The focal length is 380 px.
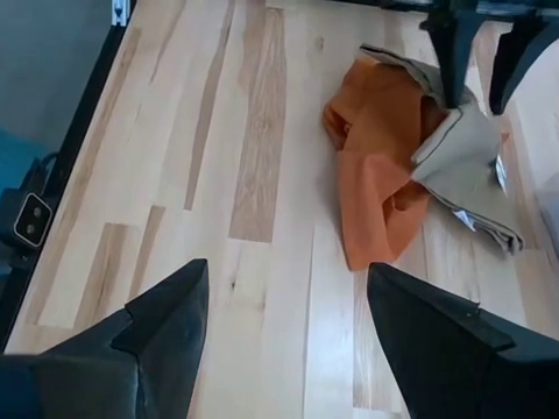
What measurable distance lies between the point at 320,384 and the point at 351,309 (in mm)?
77

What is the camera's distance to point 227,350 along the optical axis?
0.347 meters

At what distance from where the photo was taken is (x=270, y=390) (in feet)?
1.106

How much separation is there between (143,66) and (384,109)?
31.2 centimetres

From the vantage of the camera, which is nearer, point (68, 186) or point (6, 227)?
point (6, 227)

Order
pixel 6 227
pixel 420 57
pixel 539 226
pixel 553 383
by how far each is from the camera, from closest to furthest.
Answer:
pixel 553 383, pixel 6 227, pixel 539 226, pixel 420 57

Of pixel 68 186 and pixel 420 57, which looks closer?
pixel 68 186

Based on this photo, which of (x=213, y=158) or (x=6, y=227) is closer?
(x=6, y=227)

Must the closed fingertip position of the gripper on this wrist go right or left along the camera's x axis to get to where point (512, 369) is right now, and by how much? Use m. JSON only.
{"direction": "right", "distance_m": 0.031}

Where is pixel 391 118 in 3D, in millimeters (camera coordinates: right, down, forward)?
(116, -95, 400)

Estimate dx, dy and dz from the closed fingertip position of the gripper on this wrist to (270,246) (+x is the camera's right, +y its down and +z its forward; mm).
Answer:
(-13, 20, 287)

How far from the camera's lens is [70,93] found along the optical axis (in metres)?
0.462

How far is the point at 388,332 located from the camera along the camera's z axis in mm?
96

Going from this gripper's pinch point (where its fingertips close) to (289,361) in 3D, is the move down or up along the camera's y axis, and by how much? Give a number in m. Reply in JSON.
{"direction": "down", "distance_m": 0.122}

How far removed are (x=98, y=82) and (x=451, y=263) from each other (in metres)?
0.471

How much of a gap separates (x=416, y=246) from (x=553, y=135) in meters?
0.262

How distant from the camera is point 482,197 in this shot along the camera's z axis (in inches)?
16.73

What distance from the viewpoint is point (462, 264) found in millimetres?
413

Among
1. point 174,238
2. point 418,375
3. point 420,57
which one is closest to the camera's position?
point 418,375

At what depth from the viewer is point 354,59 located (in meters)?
0.532

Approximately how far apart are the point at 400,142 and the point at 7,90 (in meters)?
1.655

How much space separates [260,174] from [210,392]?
0.232m

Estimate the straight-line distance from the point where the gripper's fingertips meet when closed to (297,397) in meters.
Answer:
0.273

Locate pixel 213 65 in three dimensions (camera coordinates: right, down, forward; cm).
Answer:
(-8.9, -19.3, 50.0)

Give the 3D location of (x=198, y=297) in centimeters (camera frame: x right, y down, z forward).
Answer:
(-1.9, 2.1, 8.7)

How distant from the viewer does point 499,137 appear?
412 millimetres

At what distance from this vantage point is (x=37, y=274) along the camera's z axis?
13.98 inches
